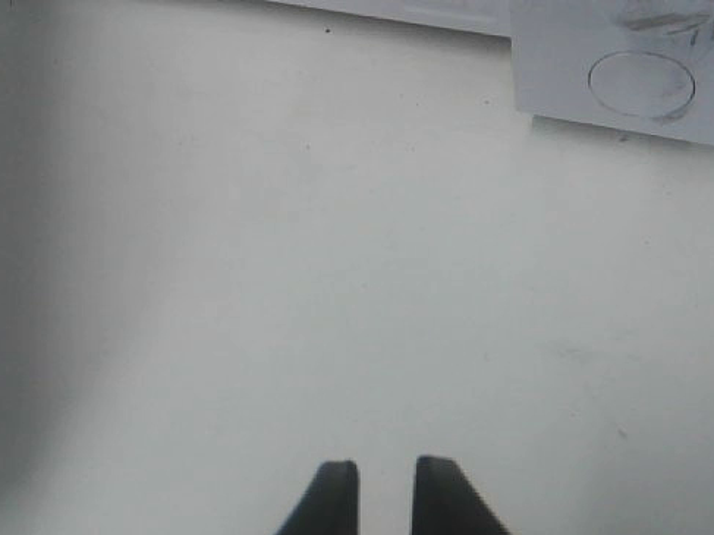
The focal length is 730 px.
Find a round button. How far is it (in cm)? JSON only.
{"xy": [639, 84], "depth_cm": 26.0}
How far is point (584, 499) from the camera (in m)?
0.265
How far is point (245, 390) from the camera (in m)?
0.304
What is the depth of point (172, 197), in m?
0.343
